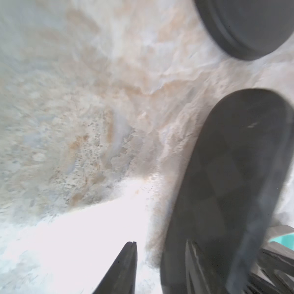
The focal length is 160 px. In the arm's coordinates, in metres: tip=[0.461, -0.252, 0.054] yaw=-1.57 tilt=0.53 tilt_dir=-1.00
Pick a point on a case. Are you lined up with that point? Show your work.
Case: at (234, 178)
Where the gripper would land: (142, 217)
Offset right in the image ≈ 0.045 m
Offset up in the image ≈ 0.036 m
Image right, in the arm's axes = (cos(yaw), sin(yaw)) = (cos(-1.57), sin(-1.57)) = (0.001, -1.000)
Image up, in the arm's axes = (-sin(yaw), cos(yaw)) = (1.000, 0.001)
Move = offset right × image right + offset up × image up = 0.045 × (0.001, -1.000) + 0.036 × (1.000, 0.001) = (0.036, -0.045) m
Goal = tip + move = (0.461, -0.252) + (0.036, -0.045) = (0.497, -0.297) m
Length of the move = √(0.036² + (-0.045)²) = 0.058 m
Lined up (within 0.02 m)? 0.058 ≥ 0.02, so no
